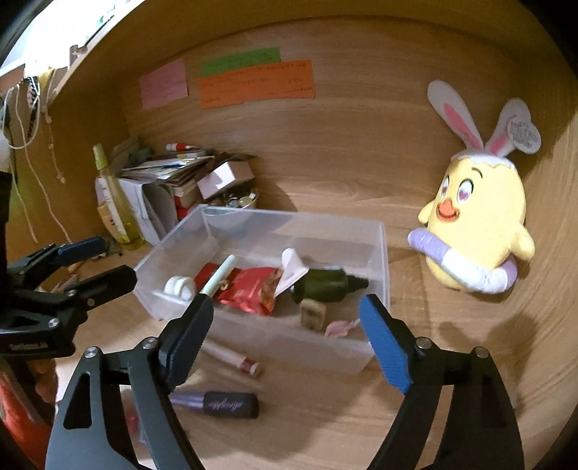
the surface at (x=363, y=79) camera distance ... 24.1 cm
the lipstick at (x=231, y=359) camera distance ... 19.2 cm
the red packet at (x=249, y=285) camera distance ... 24.9 cm
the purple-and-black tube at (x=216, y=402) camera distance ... 14.6 cm
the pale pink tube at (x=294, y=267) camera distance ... 24.0 cm
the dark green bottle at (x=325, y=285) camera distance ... 21.9 cm
